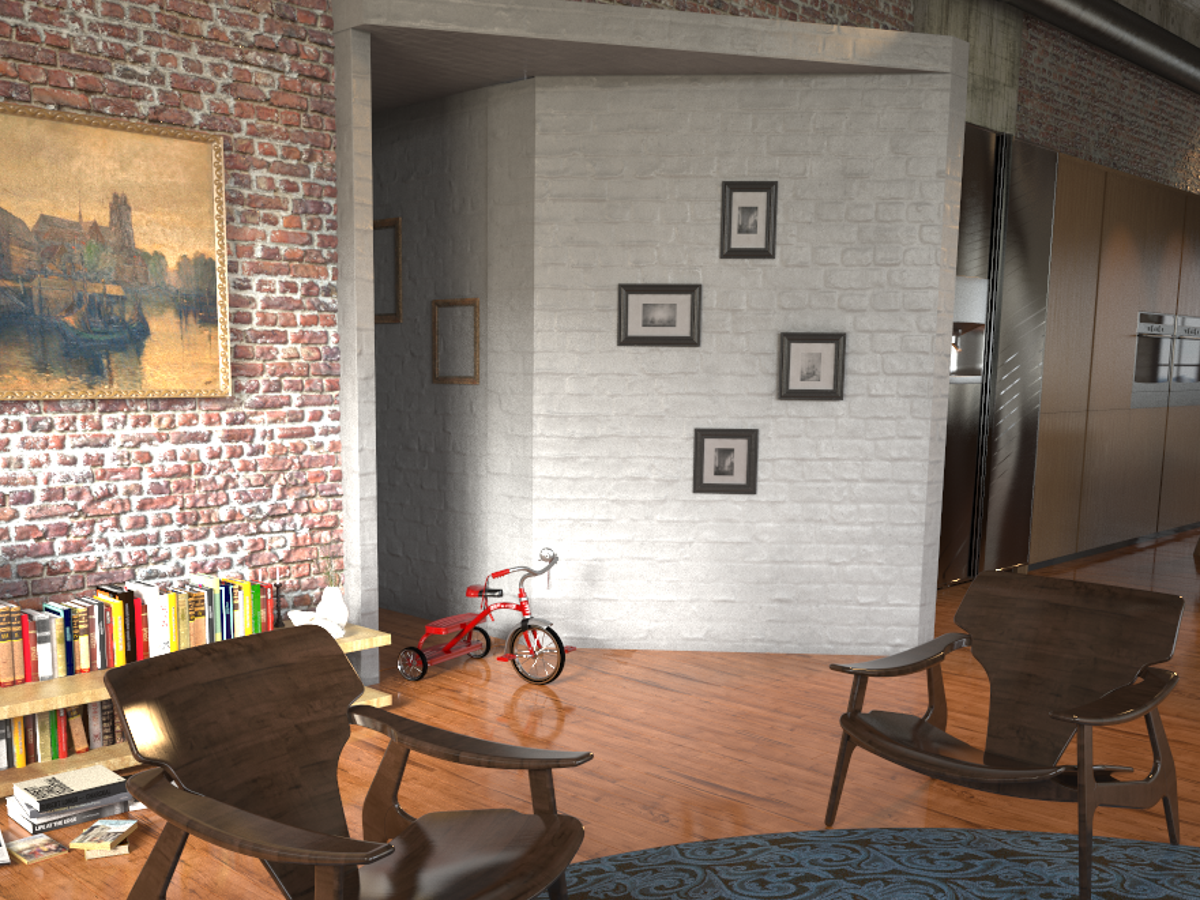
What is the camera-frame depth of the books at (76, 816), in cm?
408.8
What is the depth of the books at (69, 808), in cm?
404.8
